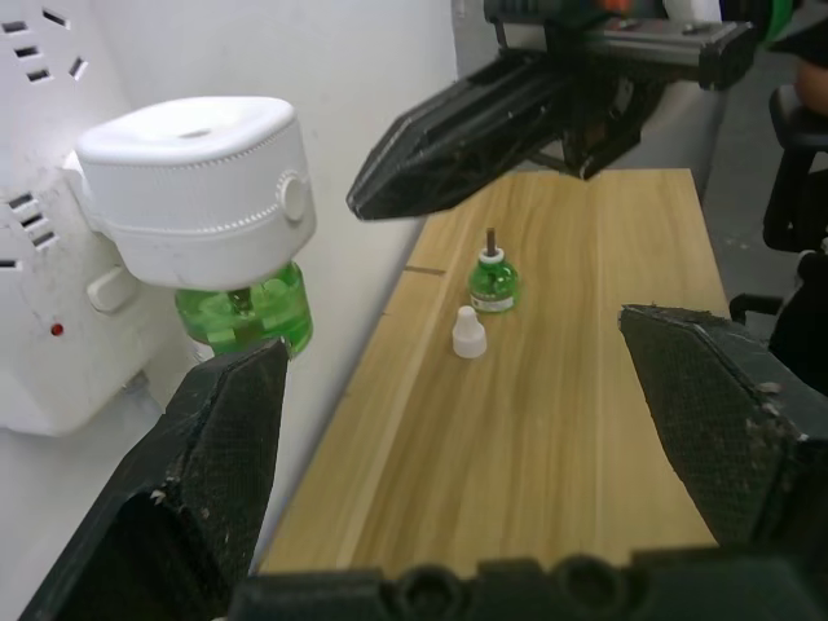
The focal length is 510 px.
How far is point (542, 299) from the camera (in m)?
0.452
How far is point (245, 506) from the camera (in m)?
0.076
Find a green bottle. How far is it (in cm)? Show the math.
Pixel: (493, 281)
Endpoints: (472, 271), (515, 271)
Size in pixels = 515 - 472 = 43 px
Actual size ≈ 3.7 cm
Distance from the camera = focal length × actual size / size in pixels = 510 × 3.7 / 43 = 43.9 cm
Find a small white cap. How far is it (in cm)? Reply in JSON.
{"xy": [470, 333], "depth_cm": 40.6}
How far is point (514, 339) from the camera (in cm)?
42.3
